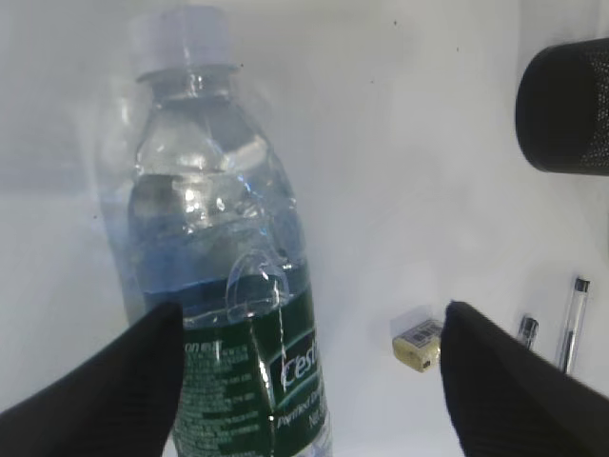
Counting only the direction the gripper points, the bottle at (216, 243) is ahead of the jaw tips by 32 millimetres.
The side of the gripper that the pen holder at (563, 92) is on is the right.
The bottle at (216, 243) lies to the gripper's left.
